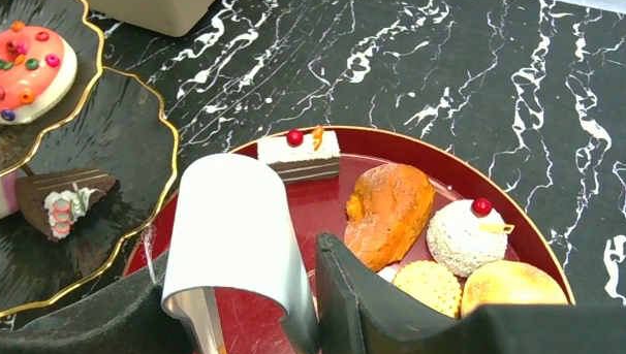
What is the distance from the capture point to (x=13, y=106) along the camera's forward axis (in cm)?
24.7

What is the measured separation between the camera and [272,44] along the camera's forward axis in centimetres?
48.3

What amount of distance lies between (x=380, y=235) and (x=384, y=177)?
4.9 cm

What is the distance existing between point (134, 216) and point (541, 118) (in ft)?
1.18

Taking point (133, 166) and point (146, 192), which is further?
point (133, 166)

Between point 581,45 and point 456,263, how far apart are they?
295 mm

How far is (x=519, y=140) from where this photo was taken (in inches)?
15.75

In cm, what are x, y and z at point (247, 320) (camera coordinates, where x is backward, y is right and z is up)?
(-31.3, -4.7, -10.2)

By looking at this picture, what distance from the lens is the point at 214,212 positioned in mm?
106

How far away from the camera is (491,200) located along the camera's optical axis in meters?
0.34

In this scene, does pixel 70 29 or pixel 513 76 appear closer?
pixel 70 29

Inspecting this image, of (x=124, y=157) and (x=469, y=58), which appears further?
(x=469, y=58)

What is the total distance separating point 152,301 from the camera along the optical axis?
0.288 feet

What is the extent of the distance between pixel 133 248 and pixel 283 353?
13.8 centimetres

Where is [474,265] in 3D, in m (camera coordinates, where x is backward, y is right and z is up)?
(-0.313, 0.110, -0.061)

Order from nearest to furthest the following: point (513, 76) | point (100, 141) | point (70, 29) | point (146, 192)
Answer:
point (70, 29) → point (146, 192) → point (100, 141) → point (513, 76)

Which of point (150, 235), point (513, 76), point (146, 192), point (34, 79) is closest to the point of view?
point (34, 79)

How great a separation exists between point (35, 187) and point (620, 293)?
43.3 centimetres

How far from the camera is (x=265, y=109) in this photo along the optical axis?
0.43 meters

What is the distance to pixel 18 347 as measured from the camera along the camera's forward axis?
0.04 m

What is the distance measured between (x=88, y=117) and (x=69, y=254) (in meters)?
0.14

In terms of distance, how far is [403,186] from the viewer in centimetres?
34.2

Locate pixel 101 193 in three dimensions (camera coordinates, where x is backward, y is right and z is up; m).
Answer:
(-0.361, -0.177, -0.014)
